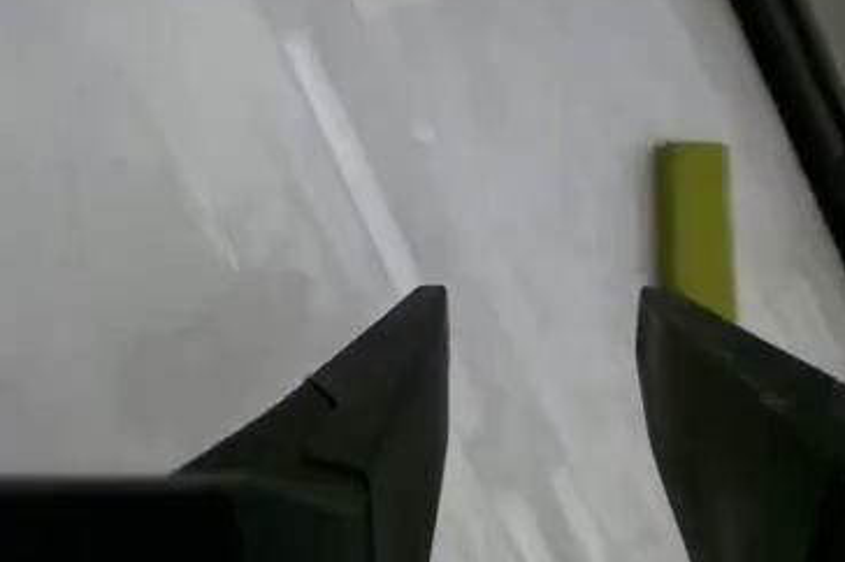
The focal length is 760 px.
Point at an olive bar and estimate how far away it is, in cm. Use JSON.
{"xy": [695, 226], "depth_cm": 29.0}
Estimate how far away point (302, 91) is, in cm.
26.6
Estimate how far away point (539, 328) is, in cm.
27.9
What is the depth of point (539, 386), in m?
0.28
